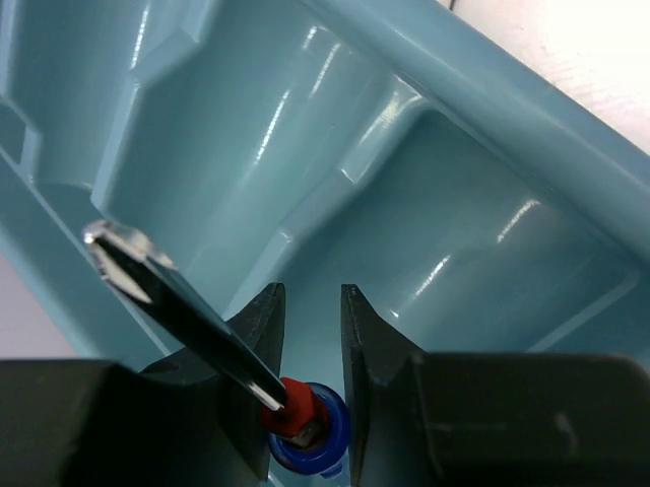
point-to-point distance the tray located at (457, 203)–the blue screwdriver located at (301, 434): 14.7 cm.
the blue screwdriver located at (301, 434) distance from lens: 9.8 cm.
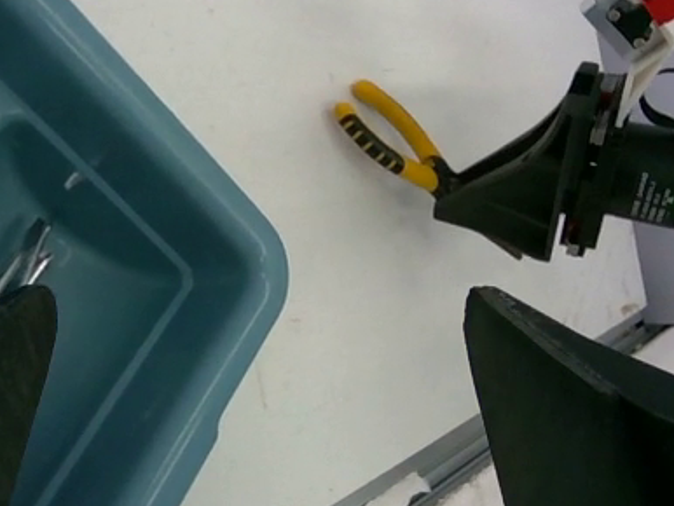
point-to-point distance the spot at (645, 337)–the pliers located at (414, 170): 48.6 cm.
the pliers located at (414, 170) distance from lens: 45.5 cm.
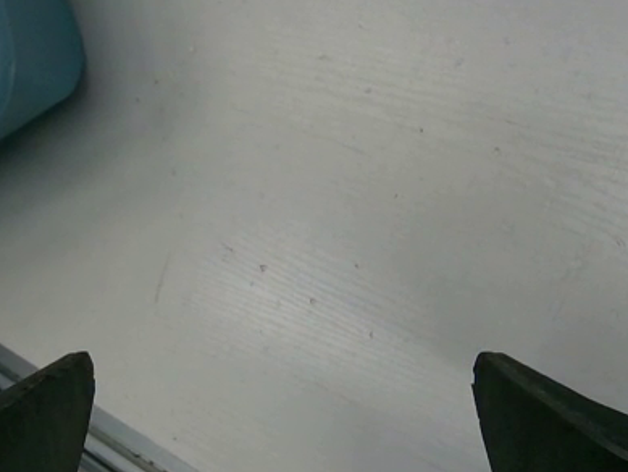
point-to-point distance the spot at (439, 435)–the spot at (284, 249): 11.1 cm.
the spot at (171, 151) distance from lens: 34.1 cm.
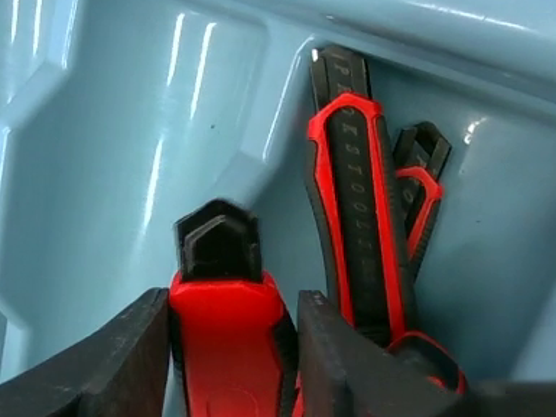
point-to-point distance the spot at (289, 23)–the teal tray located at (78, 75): 12.0 cm.
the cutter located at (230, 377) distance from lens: 13.3 cm.
